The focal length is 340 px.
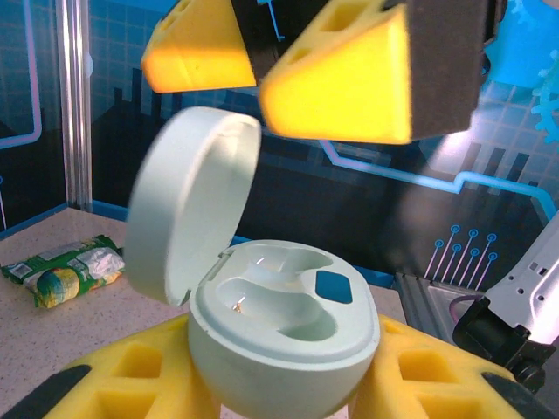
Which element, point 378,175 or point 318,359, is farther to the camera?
point 378,175

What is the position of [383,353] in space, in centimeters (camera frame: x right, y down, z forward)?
(2.0, 2.8, 6.6)

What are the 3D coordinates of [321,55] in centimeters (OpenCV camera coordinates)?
(1.0, -3.6, 7.9)

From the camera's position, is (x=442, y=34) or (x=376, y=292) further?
(x=376, y=292)

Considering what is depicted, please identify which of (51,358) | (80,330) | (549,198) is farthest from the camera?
(549,198)

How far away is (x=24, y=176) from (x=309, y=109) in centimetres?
73.7

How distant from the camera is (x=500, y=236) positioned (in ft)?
2.181

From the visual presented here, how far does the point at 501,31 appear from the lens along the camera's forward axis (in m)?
0.547

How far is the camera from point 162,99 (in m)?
0.676

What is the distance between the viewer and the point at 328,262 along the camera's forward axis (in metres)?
0.087

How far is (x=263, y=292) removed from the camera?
73mm

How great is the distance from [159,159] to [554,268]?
41.2 cm

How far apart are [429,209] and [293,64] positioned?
0.653 meters

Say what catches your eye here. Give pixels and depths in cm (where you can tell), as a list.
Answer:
- mint-green charging case [284,336]
- green packet [65,272]: 48.6 cm

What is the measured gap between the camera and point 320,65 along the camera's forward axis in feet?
0.261

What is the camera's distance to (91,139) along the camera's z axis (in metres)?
0.732

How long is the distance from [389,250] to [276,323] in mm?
686

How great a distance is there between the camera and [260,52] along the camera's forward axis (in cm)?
18.7
